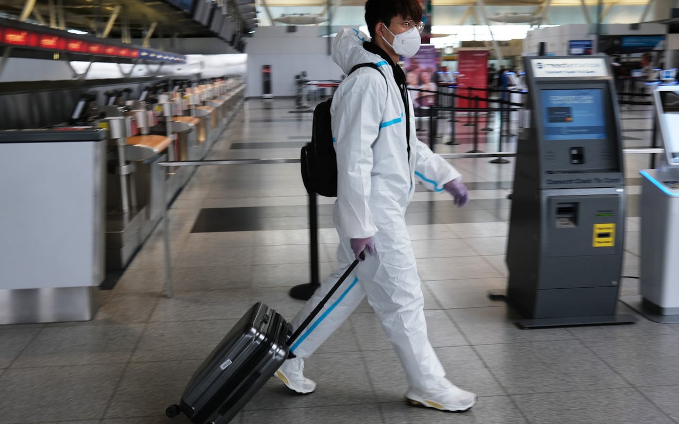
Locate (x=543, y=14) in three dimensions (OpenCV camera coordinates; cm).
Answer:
(1193, -1156, 3506)

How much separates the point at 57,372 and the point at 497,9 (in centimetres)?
3614

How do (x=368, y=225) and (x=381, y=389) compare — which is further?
(x=381, y=389)

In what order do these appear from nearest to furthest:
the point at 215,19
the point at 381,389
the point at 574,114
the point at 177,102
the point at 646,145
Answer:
the point at 381,389 < the point at 574,114 < the point at 177,102 < the point at 646,145 < the point at 215,19

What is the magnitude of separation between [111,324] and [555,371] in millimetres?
2252

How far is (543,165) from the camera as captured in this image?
300 cm

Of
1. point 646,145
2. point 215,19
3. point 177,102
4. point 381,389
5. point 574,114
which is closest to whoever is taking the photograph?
point 381,389

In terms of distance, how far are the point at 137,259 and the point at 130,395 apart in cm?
210

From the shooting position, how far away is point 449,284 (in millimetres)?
3787

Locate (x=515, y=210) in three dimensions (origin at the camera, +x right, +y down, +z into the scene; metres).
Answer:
(0.98, -0.01, 3.34)

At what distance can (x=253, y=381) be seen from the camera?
6.84 ft

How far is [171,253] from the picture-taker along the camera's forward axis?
4582mm

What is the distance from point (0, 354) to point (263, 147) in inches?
315

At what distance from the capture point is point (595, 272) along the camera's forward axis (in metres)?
3.09

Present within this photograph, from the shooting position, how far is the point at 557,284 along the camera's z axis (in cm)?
308

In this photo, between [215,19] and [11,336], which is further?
[215,19]

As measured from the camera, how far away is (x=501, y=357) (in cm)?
278

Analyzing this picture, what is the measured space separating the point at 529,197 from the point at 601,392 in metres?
1.06

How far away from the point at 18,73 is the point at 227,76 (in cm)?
1512

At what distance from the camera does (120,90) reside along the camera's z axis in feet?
29.1

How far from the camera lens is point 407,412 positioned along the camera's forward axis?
91.7 inches

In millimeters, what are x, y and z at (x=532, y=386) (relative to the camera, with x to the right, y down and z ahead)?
(805, 727, 2508)

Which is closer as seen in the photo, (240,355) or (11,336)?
(240,355)
